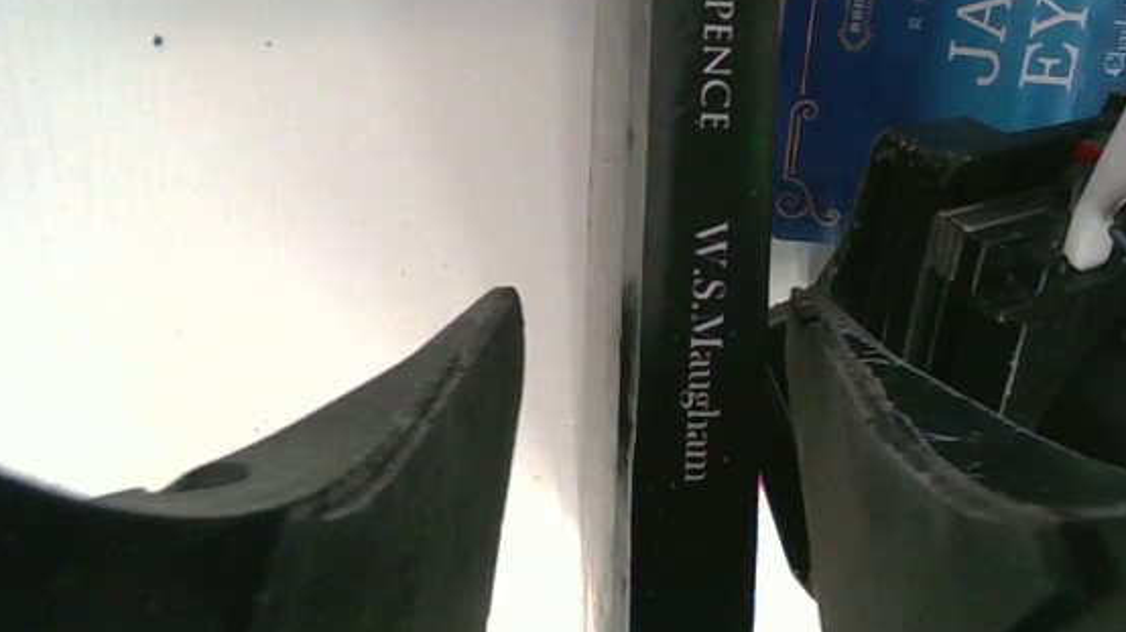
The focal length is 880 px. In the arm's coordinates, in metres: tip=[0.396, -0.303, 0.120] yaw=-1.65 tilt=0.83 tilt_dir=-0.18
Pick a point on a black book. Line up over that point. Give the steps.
Black book: at (706, 17)
Spot straight below the gripper: (653, 306)
Gap right in the image ≈ 0.001 m
Gap up in the image ≈ 0.042 m
Image right, in the arm's axes = (cos(yaw), sin(yaw)) = (cos(-1.65), sin(-1.65)) = (-0.079, -0.997)
Image up, in the arm's axes = (-sin(yaw), cos(yaw)) = (0.997, -0.079)
Move = gap right * image right + gap up * image up = 0.001 * (-0.079, -0.997) + 0.042 * (0.997, -0.079) = (0.042, -0.004) m
Target = tip + move = (0.396, -0.303) + (0.042, -0.004) = (0.438, -0.307) m
Distance to move = sqrt(0.042^2 + (-0.004)^2) = 0.042 m
Lined up to begin with (within 0.02 m)? 0.042 >= 0.02, so no
